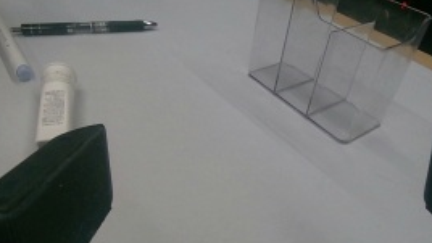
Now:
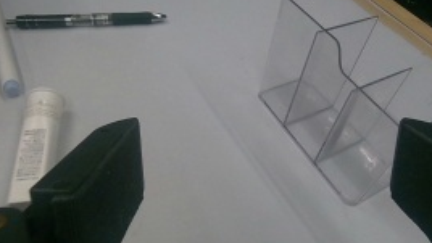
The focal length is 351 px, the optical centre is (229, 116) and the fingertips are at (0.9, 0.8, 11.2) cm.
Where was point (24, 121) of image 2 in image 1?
[43, 86]
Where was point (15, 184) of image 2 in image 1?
[41, 128]
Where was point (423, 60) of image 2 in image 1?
[384, 13]
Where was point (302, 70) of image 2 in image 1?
[283, 43]
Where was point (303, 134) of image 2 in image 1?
[293, 98]
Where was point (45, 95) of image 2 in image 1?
[60, 68]
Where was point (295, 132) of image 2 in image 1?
[285, 97]
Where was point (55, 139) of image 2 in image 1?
[72, 101]
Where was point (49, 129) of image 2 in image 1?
[67, 91]
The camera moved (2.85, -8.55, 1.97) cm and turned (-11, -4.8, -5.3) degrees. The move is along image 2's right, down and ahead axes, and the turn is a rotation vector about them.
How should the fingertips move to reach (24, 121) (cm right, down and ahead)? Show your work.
In image 1: (43, 86)
Lens distortion: small
Corrected for the turn = (43, 86) rotated by (11, 4.8, 5.3) degrees = (79, 3)
Shift in y = 3 − 121 = -118 px
Pixels from centre = 3 − 116 = -113 px
Depth = (focal length × move down − pixels from centre × move ahead) / shift = (351 × (-8.55) − (-113) × 1.97) / (-118) = (-3001.05 − (-222.61)) / (-118) = -2778.44 / (-118) = 23.5 cm
Right of the camera = (x − centre x) × depth / focal length = (24 − 229) × 23.5 / 351 = -13.7 cm
Down from the camera = (y − centre y) × depth / focal length = (121 − 116) × 23.5 / 351 = 0.3 cm
From the fingertips = (right, down, depth) − fingertips = (-13.7, 0.3, 23.5) − (0.9, 0.8, 11.2) = (-14.6, -0.5, 12.3) cm
Is that point where the fingertips would close? no
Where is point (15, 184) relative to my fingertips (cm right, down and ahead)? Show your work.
In image 1: (41, 128)
Lens distortion: small
Corrected for the turn = (41, 128) rotated by (11, 4.8, 5.3) degrees = (77, 45)
Shift in y = 45 − 184 = -139 px
Pixels from centre = 45 − 116 = -71 px
Depth = (focal length × move down − pixels from centre × move ahead) / shift = (351 × (-8.55) − (-71) × 1.97) / (-139) = (-3001.05 − (-139.87)) / (-139) = -2861.18 / (-139) = 20.6 cm
Right of the camera = (x − centre x) × depth / focal length = (15 − 229) × 20.6 / 351 = -12.6 cm
Down from the camera = (y − centre y) × depth / focal length = (184 − 116) × 20.6 / 351 = 4.0 cm
From the fingertips = (right, down, depth) − fingertips = (-12.6, 4.0, 20.6) − (0.9, 0.8, 11.2) = (-13.5, 3.2, 9.4) cm
Is that point where the fingertips would close? no
